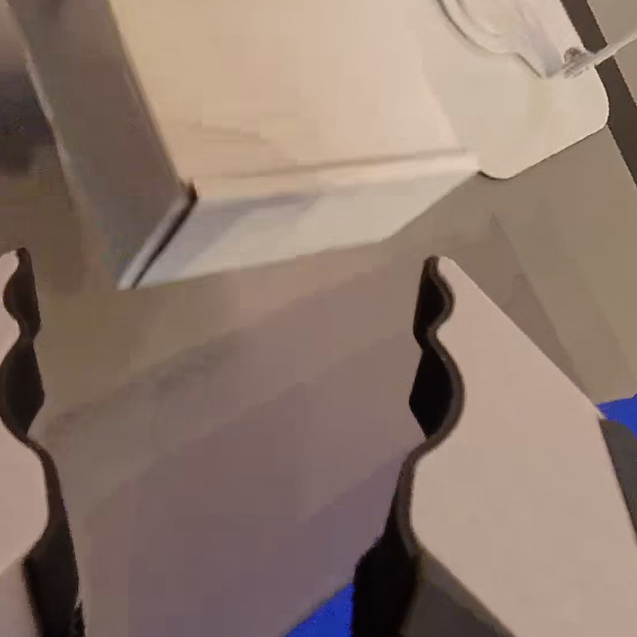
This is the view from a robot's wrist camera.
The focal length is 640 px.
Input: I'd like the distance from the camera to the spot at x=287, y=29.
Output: approximately 18.7 cm
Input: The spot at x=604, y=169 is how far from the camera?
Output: approximately 48.1 cm
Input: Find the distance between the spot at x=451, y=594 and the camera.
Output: approximately 6.9 cm
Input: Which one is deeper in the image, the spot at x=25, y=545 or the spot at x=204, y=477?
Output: the spot at x=204, y=477
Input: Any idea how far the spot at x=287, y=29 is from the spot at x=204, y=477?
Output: approximately 17.2 cm
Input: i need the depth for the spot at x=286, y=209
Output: approximately 17.1 cm
